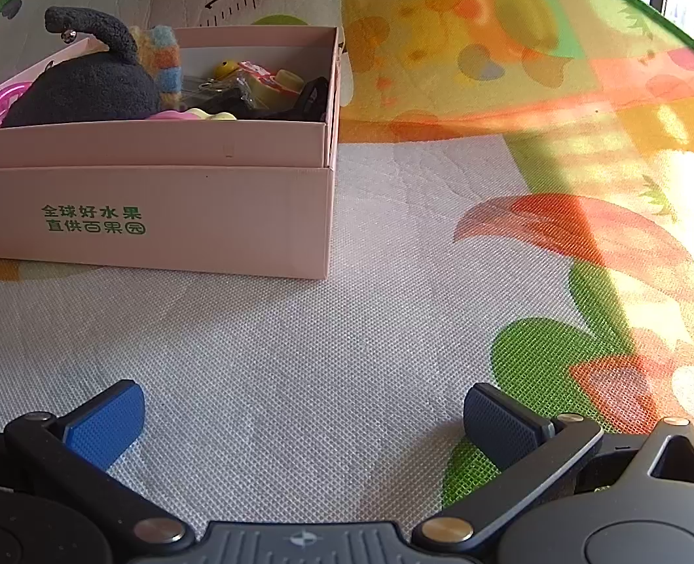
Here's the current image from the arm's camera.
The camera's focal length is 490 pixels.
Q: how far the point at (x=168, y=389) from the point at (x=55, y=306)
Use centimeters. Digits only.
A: 7.0
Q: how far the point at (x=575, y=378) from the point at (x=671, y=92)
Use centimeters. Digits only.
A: 29.1
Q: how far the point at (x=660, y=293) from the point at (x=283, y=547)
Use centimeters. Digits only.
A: 22.7
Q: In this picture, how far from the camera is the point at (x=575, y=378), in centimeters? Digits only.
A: 16.6
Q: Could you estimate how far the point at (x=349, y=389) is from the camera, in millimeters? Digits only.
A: 158
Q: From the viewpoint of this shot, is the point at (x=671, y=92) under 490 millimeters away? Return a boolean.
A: true
